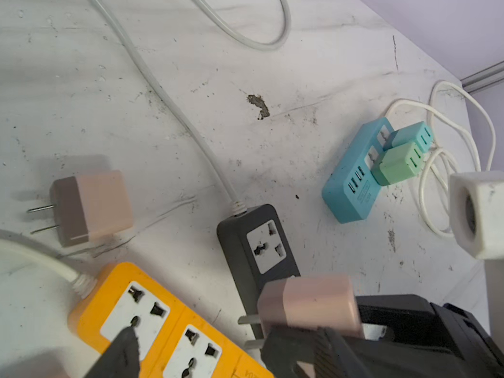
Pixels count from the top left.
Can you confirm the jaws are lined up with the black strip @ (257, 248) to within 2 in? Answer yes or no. no
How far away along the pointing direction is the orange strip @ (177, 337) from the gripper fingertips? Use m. roughly 0.085 m
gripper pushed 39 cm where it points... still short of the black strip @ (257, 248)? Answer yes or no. no
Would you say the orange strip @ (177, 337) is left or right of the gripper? left
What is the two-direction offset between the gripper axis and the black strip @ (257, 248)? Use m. right: 0.024 m, down: 0.099 m
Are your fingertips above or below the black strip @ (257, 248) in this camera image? below
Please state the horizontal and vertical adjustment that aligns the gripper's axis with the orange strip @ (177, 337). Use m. left: 0.035 m, down: 0.110 m
